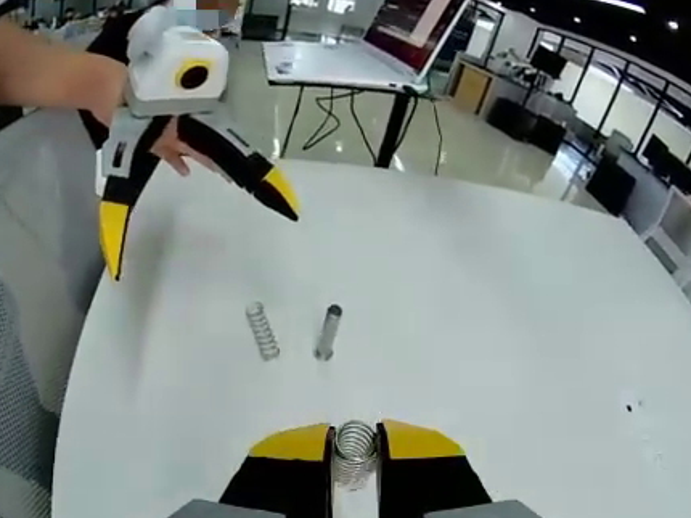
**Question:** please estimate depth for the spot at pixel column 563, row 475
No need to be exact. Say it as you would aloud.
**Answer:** Twenty-two centimetres

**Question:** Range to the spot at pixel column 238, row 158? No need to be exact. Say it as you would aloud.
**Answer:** Twenty-six centimetres

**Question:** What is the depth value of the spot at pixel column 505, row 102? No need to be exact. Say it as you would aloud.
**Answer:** Four hundred two centimetres

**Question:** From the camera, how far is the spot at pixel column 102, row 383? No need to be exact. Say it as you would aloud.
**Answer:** Twenty-one centimetres

